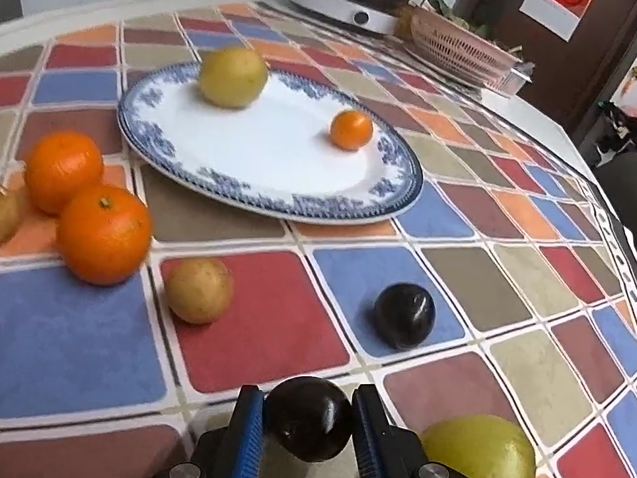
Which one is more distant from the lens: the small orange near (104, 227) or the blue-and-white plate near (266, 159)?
blue-and-white plate
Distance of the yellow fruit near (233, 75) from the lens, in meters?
0.252
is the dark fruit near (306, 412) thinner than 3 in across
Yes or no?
Yes
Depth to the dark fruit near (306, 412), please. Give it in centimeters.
11.4
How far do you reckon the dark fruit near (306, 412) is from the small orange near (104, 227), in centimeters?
9.6
